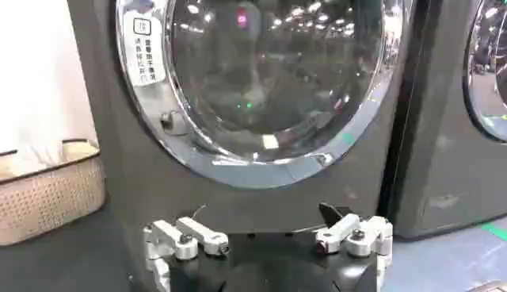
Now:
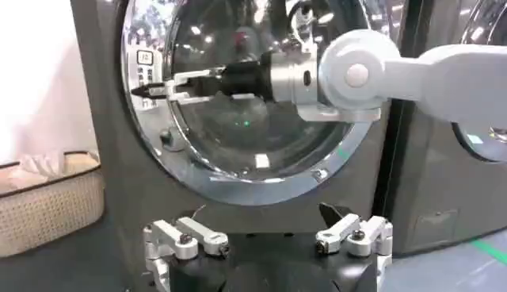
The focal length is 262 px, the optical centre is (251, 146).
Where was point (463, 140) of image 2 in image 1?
[476, 120]
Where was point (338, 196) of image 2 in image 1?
[344, 182]
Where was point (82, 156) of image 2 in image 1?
[81, 144]
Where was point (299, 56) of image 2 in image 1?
moved
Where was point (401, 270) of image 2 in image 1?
[409, 256]
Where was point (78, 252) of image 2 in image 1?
[80, 240]
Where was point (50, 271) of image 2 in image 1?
[52, 259]
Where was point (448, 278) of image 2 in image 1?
[458, 261]
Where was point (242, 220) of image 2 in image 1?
[247, 205]
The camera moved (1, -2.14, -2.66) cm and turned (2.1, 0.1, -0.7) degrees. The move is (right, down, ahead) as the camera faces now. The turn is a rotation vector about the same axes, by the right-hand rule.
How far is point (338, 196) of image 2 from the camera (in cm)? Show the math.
Same point in image 1: (344, 182)
Lens distortion: small
Without the rotation = (344, 182) rotated by (-2.1, -0.1, 0.7) degrees = (344, 193)
Disparity in x = 344 - 338 = 6 px, too small to triangulate
Depth ~ 71.6 cm
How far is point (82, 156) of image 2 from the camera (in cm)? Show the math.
Same point in image 1: (81, 144)
Lens distortion: small
Without the rotation = (81, 144) rotated by (-2.1, -0.1, 0.7) degrees = (80, 152)
Disparity in y = 152 - 156 = -4 px, too small to triangulate
Depth ~ 114.4 cm
